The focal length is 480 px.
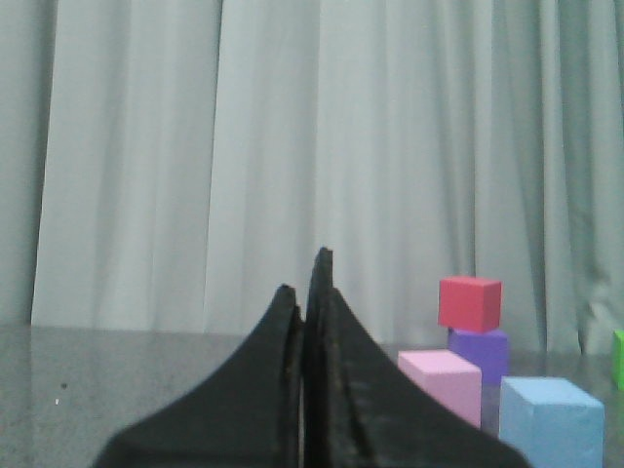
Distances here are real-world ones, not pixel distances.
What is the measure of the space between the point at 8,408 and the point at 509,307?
0.673 meters

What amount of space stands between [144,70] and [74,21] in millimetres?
143

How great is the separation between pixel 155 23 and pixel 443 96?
1.633 ft

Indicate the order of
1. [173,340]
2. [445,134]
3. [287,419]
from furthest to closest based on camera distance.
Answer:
[445,134]
[173,340]
[287,419]

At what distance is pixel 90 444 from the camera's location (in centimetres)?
41.2

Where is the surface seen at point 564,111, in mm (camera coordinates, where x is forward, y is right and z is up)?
(778, 405, 162)

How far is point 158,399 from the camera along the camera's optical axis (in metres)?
0.513

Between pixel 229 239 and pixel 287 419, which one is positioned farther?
pixel 229 239

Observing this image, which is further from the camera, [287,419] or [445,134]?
[445,134]

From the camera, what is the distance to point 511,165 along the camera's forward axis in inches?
29.75

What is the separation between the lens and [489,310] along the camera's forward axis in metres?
0.619

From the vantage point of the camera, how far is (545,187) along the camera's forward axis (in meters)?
0.759

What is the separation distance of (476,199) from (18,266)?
764 mm

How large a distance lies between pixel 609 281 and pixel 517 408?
1.484 feet

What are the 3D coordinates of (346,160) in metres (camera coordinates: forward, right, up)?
(0.788, 0.056, 0.086)

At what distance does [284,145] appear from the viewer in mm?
788

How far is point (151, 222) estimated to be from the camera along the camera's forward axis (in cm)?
80.1

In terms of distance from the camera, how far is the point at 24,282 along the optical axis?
0.814m

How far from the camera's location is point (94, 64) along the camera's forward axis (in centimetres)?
80.6

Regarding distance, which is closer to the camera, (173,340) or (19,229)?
(173,340)

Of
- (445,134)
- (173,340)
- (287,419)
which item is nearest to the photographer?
(287,419)

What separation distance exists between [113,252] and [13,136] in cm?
25.6

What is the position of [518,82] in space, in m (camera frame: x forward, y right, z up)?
(0.779, 0.332, 0.210)
